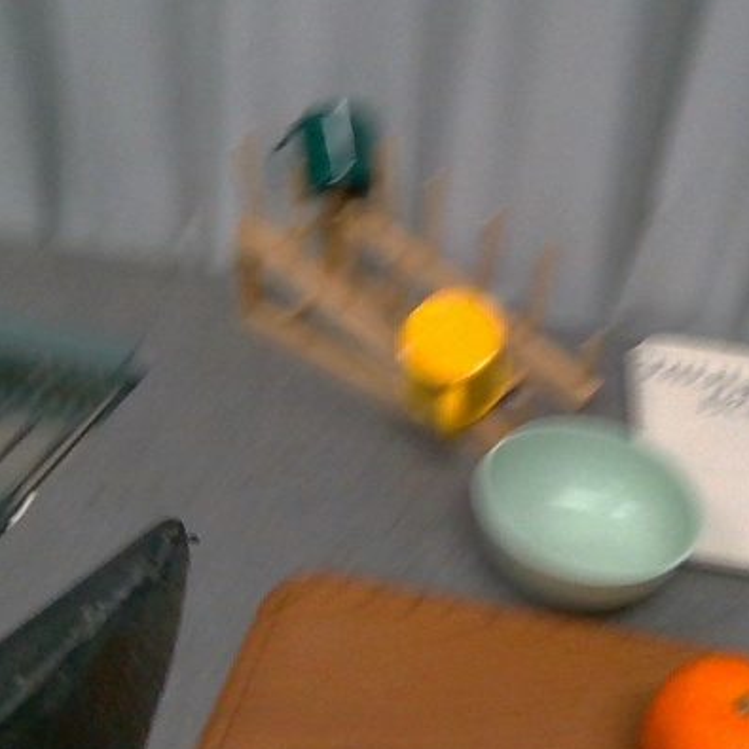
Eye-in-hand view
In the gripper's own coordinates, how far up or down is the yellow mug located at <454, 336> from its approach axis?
down: 156 millimeters
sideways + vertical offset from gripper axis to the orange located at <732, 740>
right: 124 millimeters; down: 225 millimeters
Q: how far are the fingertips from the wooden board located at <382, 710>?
321 millimeters
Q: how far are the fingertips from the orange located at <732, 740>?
285 millimeters
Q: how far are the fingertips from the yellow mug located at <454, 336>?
411 millimeters
